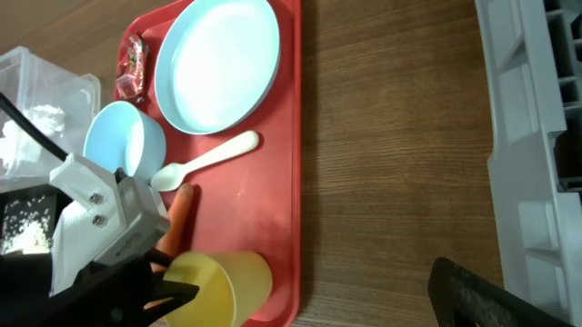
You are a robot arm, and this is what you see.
> How far must the jaws travel forward to reach the level of the spoon?
approx. 251 millimetres
> Left or right: which way must the jaws travel to line up with the candy wrapper?
left
> How far forward until the jaws are level with the candy wrapper?
approx. 357 millimetres
> Does the end effector need a leftward or rightward shift to align with the spoon?
left
